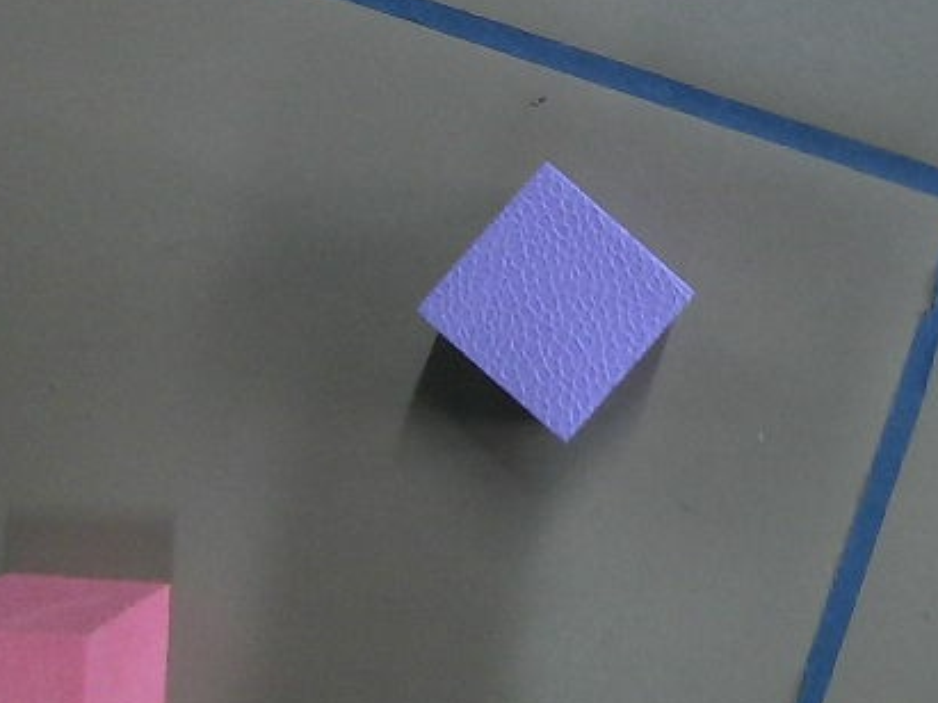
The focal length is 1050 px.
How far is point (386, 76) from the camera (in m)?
0.349
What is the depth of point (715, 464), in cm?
34.3
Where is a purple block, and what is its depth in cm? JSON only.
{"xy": [555, 302], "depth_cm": 28.4}
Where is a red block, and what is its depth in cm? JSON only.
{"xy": [28, 679], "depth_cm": 28.0}
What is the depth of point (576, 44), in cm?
34.9
